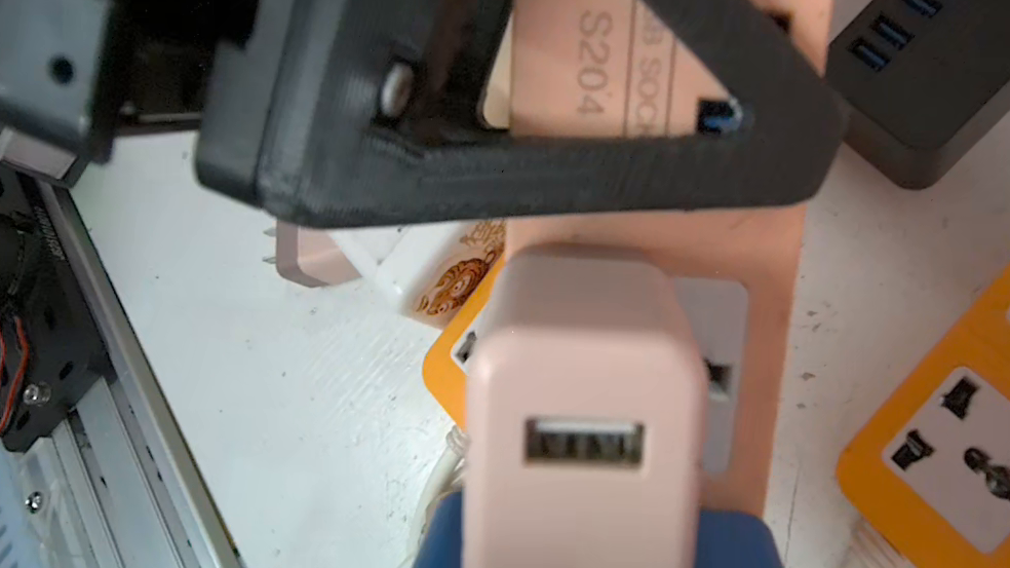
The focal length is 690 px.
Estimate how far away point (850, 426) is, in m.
0.23
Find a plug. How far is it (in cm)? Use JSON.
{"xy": [584, 375], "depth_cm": 7.3}
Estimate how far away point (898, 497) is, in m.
0.20
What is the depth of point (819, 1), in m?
0.10
